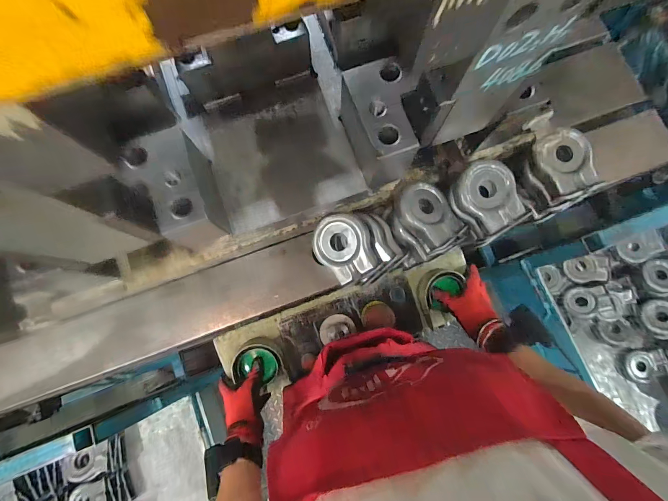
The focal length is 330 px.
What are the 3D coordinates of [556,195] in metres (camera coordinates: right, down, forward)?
(0.383, -0.095, 0.562)

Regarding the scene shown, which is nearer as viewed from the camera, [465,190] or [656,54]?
[465,190]

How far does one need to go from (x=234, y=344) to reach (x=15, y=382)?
365 millimetres

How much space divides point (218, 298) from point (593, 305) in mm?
1019

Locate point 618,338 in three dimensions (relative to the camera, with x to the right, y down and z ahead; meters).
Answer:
(0.819, 0.254, 0.938)

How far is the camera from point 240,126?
51.9cm

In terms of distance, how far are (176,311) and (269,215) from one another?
0.851 feet

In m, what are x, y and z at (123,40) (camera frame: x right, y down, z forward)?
(-0.071, -0.071, 0.110)

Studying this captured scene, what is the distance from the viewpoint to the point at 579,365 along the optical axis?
785 mm

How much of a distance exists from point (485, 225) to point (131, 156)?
533 mm

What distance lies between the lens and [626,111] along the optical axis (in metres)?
0.682

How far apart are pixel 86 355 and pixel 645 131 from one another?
117.1 centimetres

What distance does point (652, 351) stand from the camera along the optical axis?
0.915 metres

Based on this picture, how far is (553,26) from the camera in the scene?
27.5 centimetres

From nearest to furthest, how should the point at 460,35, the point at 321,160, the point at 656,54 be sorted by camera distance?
the point at 460,35
the point at 321,160
the point at 656,54

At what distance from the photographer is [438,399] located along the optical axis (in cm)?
26.3

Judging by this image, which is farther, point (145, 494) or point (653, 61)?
point (653, 61)

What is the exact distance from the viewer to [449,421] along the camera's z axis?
0.241 metres

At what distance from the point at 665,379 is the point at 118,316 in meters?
1.347

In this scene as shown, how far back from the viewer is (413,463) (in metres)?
0.222

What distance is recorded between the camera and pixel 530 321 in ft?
1.689

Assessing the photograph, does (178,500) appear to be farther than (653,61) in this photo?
No

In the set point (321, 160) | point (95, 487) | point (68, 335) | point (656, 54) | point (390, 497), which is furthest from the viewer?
point (656, 54)
